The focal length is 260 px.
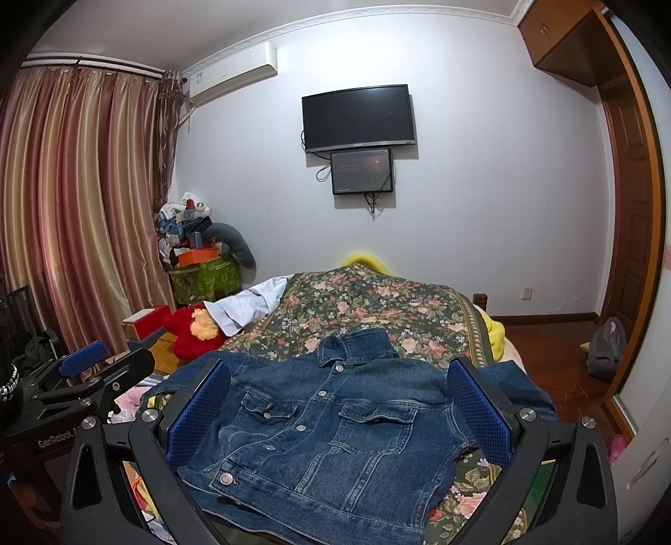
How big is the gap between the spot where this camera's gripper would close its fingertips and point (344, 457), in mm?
221

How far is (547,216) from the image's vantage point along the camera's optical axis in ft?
4.485

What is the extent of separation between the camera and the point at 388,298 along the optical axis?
3.129ft

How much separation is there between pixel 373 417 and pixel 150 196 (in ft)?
7.469

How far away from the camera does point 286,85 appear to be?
1514 millimetres

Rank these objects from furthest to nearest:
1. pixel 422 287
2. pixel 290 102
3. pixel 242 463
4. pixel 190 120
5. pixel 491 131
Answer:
pixel 190 120 > pixel 290 102 > pixel 491 131 > pixel 422 287 > pixel 242 463

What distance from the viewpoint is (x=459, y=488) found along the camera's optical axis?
0.232 m

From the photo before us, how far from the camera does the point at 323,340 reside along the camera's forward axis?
0.653 metres

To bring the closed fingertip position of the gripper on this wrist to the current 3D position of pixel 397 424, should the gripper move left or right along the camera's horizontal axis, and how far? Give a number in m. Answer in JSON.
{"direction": "right", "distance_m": 0.096}

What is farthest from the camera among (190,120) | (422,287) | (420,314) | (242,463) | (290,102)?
(190,120)

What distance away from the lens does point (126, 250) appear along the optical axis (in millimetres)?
1435

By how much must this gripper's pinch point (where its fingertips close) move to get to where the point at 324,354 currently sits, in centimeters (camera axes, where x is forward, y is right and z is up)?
(47.9, -3.5, -13.6)

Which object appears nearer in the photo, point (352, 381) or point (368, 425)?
point (368, 425)

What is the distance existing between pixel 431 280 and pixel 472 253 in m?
0.352

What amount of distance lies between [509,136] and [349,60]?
125.8cm

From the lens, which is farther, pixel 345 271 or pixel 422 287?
pixel 345 271

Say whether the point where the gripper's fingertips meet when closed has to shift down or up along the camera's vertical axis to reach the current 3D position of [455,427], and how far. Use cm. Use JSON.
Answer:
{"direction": "down", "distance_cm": 18.9}

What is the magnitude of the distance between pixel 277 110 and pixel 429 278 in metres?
1.695

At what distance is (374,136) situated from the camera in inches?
57.76

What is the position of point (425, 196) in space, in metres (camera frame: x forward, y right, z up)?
(1.578, 0.574, 0.571)

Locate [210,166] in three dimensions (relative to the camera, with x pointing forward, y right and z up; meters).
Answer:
(1.862, -1.103, 1.005)

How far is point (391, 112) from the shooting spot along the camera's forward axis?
4.561 feet

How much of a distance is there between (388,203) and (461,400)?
5.508 ft

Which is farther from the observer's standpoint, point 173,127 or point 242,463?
point 173,127

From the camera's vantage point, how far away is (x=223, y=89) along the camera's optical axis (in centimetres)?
156.8

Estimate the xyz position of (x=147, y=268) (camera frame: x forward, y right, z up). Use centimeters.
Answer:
(159.6, -147.4, 11.4)

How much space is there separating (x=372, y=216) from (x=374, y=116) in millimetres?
695
